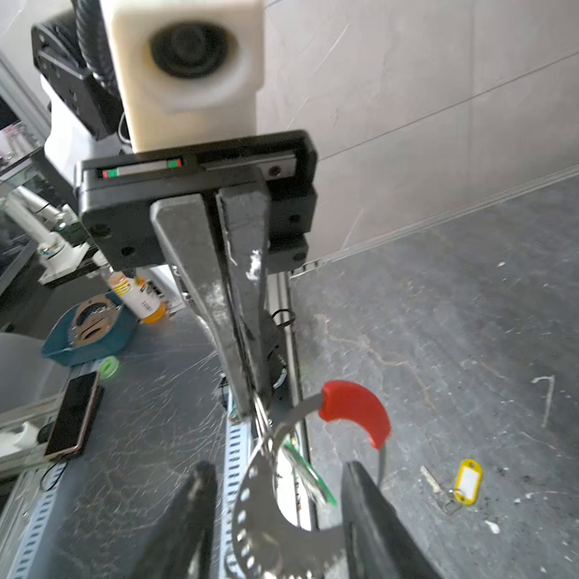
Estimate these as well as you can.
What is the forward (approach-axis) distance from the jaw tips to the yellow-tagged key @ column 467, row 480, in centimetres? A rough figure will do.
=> 18
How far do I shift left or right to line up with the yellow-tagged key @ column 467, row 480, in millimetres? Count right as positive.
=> 225
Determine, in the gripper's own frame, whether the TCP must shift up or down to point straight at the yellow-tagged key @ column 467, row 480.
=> down
